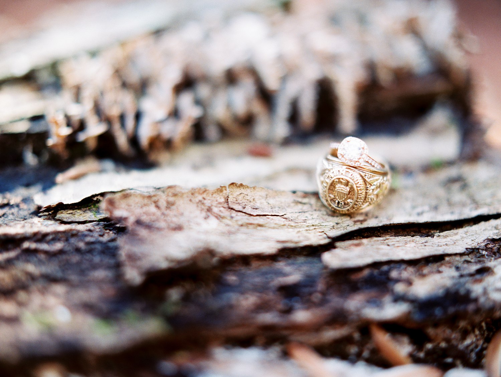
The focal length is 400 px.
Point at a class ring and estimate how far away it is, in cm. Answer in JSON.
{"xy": [351, 177], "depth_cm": 12.4}
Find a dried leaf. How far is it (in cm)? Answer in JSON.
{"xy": [388, 346], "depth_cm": 10.0}
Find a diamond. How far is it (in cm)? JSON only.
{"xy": [352, 151], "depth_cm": 12.6}
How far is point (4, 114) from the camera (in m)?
0.153
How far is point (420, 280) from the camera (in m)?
0.105
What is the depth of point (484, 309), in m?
0.101
